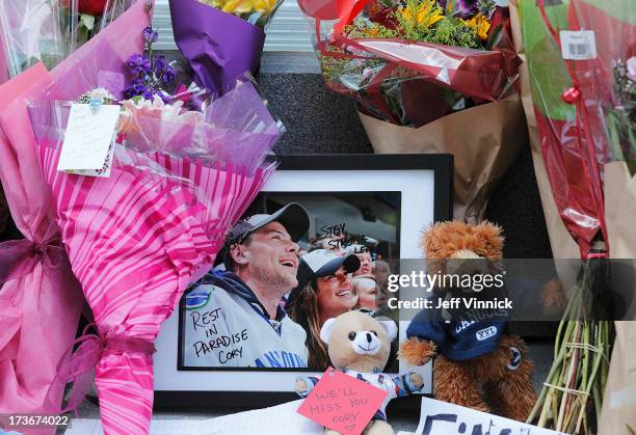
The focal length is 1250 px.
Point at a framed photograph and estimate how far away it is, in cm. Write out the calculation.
Location: (300, 275)
Endpoints: (159, 404), (448, 155)
Size in pixels = √((448 - 159)² + (404 - 155)²) = 381 px
Actual size ≈ 45.1 cm
Distance from the camera = focal length × actual size / size in pixels = 1250 × 45.1 / 381 = 148.0 cm
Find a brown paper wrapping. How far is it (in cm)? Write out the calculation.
Location: (467, 143)
Endpoints: (369, 139), (517, 152)
Size in pixels = √((517 - 369)² + (152 - 139)²) = 149 px
Actual size ≈ 17.8 cm
Distance from the camera = focal length × actual size / size in pixels = 1250 × 17.8 / 149 = 149.3 cm
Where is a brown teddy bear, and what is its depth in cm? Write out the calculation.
Location: (470, 336)
Endpoints: (447, 222), (488, 411)
Size in pixels = √((488 - 447)² + (411 - 222)²) = 193 px
Actual size ≈ 21.3 cm
Distance from the camera = focal length × actual size / size in pixels = 1250 × 21.3 / 193 = 138.0 cm
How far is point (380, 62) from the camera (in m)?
1.48
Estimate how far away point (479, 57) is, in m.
1.44
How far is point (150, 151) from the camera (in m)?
1.39
